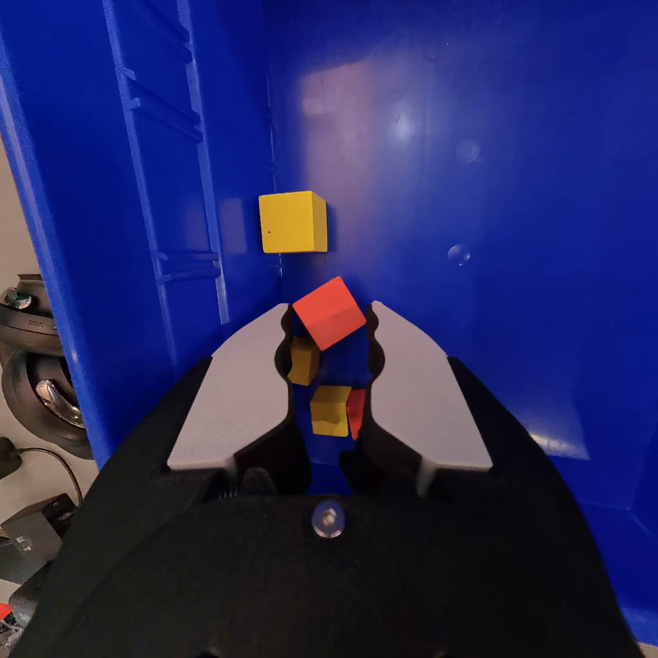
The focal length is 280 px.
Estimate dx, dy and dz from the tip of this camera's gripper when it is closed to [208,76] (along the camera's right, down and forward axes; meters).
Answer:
(-0.044, -0.080, -0.044)

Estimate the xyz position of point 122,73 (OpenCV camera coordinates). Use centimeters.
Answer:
(-5.4, -6.7, 7.2)

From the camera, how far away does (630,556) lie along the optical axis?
0.124 meters

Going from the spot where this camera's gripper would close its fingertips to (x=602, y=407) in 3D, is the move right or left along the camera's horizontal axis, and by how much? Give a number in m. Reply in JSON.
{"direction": "right", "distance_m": 0.132}

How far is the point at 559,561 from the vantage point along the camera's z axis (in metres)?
0.047

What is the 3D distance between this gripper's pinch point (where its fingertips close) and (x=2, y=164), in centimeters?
32.3

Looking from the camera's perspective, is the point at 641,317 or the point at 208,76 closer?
the point at 208,76

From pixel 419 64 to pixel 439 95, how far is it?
0.015 m

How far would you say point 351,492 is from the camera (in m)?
0.161

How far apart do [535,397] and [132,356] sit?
6.89 inches

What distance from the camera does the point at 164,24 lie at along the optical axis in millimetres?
83

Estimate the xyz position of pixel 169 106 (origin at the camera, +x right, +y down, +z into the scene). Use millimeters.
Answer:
(-49, -69, 85)

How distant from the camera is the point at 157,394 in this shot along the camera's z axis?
88 millimetres

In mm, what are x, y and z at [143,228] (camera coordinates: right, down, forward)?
(-54, -29, 81)

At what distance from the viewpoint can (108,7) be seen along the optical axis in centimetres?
6.8

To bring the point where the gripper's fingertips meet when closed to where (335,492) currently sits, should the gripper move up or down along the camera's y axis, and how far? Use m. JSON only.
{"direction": "down", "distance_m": 0.106}

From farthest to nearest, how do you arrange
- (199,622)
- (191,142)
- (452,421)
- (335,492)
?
(335,492), (191,142), (452,421), (199,622)

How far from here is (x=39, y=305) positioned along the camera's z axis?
183 millimetres

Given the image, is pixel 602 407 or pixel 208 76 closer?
pixel 208 76

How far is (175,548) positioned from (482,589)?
4.8 centimetres

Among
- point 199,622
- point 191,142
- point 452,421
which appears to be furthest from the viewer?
point 191,142

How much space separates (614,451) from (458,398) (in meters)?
0.129

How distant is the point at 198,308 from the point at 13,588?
2.425ft

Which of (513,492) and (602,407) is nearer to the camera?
(513,492)

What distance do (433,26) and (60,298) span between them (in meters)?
0.166

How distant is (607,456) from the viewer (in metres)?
0.139

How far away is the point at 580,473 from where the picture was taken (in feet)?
0.474
